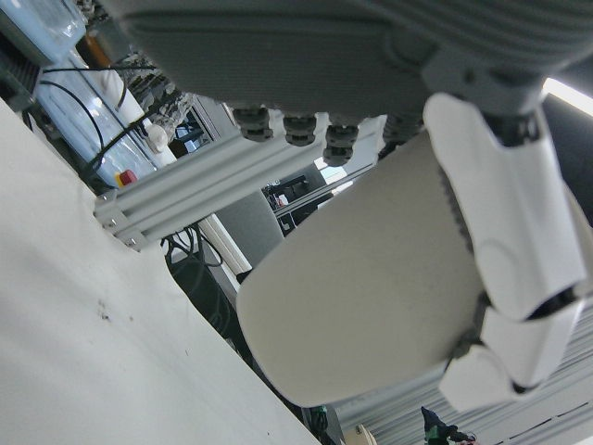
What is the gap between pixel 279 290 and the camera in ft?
0.436

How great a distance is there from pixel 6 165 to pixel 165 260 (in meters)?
0.246

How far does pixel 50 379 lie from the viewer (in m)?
0.285

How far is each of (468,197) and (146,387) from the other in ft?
1.263

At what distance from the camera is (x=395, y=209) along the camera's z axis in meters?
0.116

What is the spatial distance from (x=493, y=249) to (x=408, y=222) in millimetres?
34

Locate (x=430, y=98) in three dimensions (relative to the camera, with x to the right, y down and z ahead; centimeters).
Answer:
(2.4, -2.3, 7.9)

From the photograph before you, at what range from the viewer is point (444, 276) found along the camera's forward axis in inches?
4.43

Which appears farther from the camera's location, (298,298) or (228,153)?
(228,153)

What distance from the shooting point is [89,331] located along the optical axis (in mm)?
347

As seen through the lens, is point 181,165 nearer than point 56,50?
Yes

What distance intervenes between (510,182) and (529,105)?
0.042ft

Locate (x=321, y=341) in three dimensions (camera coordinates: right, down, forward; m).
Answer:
(0.007, 0.037, 0.129)

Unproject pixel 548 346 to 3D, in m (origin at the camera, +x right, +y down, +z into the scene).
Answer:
(0.050, 0.025, 0.085)

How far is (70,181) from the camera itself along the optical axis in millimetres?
424

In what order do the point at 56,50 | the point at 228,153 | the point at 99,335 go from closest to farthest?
1. the point at 99,335
2. the point at 228,153
3. the point at 56,50

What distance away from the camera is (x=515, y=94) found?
6.7 centimetres

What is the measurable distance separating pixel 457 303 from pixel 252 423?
555 millimetres

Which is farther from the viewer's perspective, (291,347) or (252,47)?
(291,347)

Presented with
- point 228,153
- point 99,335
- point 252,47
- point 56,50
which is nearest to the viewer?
point 252,47

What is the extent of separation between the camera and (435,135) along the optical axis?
8.1 cm

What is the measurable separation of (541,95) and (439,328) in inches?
2.64

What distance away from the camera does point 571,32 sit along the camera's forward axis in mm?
59
